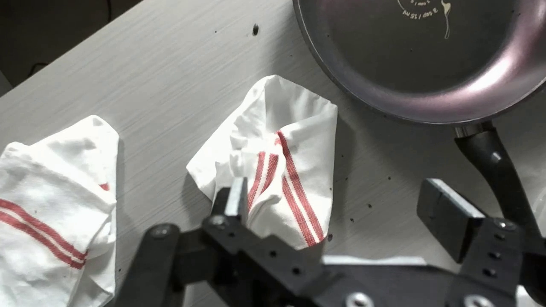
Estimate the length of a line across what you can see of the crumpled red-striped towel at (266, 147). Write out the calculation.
Actual size ≈ 15.4 cm
Edges: (228, 117), (332, 198)
Size in pixels = √((332 − 228)² + (198 − 117)²) = 132 px
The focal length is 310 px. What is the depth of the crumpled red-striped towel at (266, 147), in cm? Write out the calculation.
Distance = focal length × actual size / size in pixels = 310 × 15.4 / 132 = 36.2 cm
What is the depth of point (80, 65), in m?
0.374
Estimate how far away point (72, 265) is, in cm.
35.3
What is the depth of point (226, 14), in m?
0.369
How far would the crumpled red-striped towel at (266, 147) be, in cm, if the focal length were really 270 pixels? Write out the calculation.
Distance = focal length × actual size / size in pixels = 270 × 15.4 / 132 = 31.5 cm
